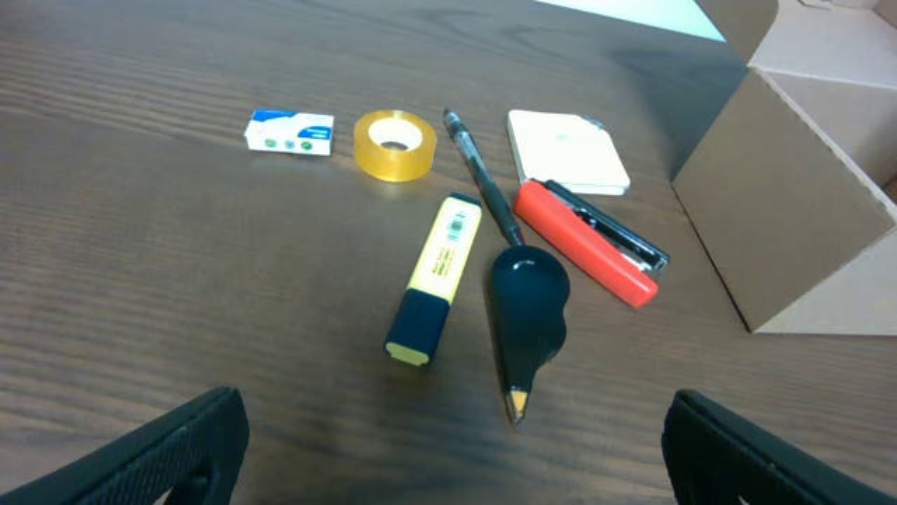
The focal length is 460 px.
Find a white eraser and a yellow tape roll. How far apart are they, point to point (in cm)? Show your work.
White eraser: at (282, 131), depth ≈ 29.3 cm
Yellow tape roll: at (394, 135), depth ≈ 31.1 cm
Difference across the image ≈ 7.0 cm
Depth difference = 31.1 − 29.3 = 1.8 cm
Straight-line distance = √(difference across the image² + depth difference²) = √(7.0² + 1.8²) = 7.2 cm
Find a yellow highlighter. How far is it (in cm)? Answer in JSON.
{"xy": [412, 338], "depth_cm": 21.6}
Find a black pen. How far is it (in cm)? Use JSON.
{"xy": [496, 205], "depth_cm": 29.5}
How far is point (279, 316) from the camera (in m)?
0.229
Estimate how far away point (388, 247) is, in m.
0.268
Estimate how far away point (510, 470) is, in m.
0.202
